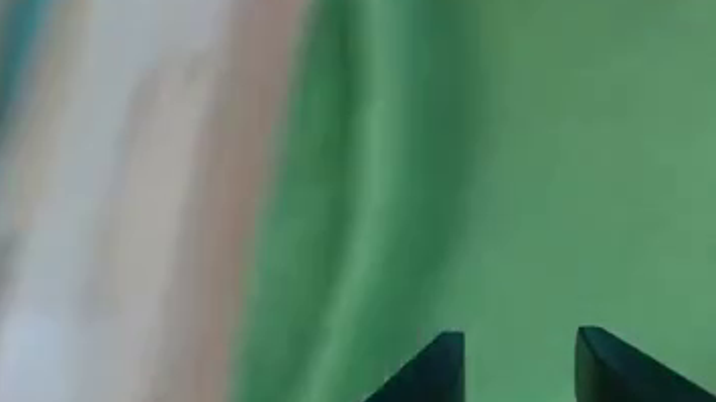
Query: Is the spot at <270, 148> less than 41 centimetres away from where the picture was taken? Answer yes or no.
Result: Yes.
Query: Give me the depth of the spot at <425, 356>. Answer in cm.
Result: I'd say 9.1 centimetres.
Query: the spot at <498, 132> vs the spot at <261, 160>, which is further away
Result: Looks like the spot at <261, 160>.
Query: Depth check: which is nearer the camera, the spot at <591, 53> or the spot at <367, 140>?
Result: Looks like the spot at <591, 53>.
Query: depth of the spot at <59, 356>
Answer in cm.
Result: Maybe 26.6 centimetres.
